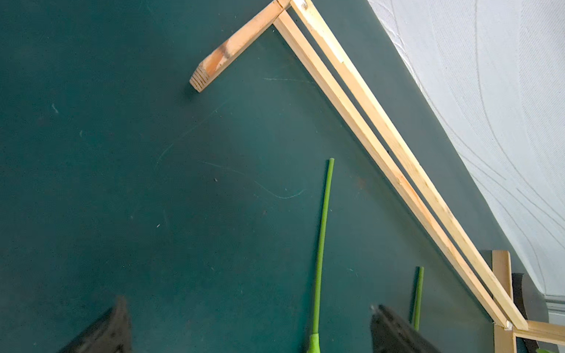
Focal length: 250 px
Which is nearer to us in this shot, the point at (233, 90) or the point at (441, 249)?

The point at (233, 90).

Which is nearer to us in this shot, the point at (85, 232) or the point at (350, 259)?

The point at (85, 232).

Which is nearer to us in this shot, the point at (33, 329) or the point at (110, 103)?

The point at (33, 329).

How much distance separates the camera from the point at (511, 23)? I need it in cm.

42 cm.

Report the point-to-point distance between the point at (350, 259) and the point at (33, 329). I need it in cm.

25 cm.

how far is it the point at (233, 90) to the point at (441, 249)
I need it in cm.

36 cm.

